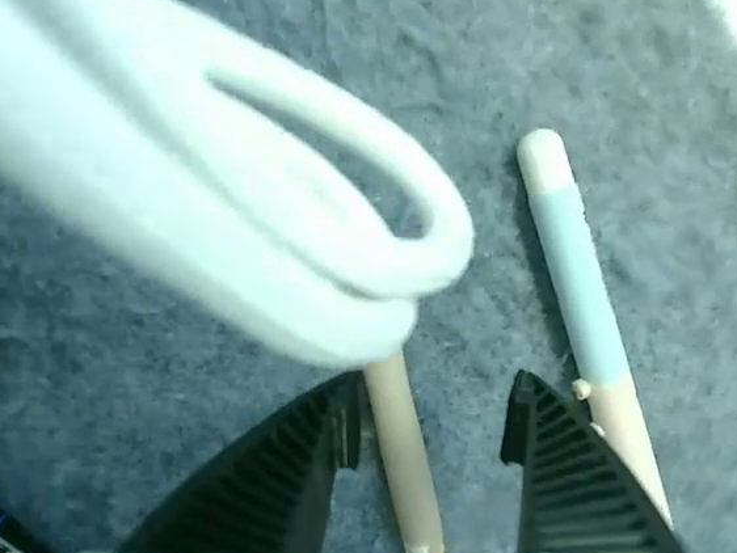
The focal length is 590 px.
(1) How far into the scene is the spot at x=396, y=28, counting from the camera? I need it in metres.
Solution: 0.141 metres
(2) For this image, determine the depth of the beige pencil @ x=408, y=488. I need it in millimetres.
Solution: 145 millimetres
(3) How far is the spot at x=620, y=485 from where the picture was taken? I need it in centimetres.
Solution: 9.1 centimetres
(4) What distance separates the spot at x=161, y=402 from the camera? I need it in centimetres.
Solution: 14.9 centimetres
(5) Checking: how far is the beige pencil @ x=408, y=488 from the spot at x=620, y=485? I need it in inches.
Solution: 2.5 inches
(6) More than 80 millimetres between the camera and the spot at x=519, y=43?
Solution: yep
